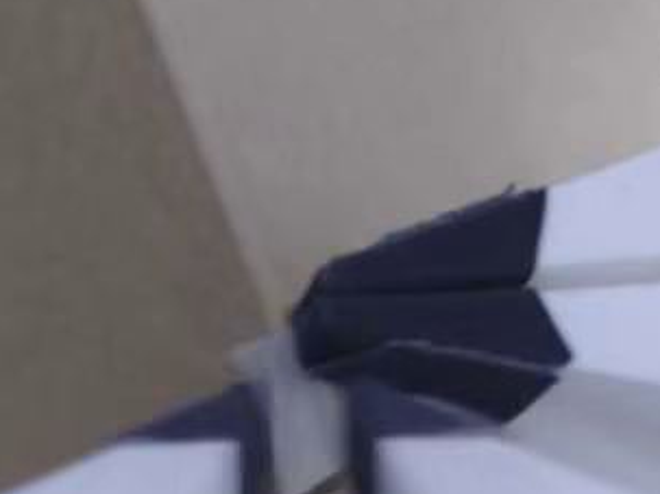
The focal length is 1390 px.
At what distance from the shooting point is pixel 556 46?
29.7 centimetres

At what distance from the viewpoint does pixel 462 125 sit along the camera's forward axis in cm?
24.5

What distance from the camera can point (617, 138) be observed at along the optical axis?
0.306 m

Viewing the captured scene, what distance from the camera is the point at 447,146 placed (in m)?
0.237

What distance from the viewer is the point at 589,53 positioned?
31.1 cm
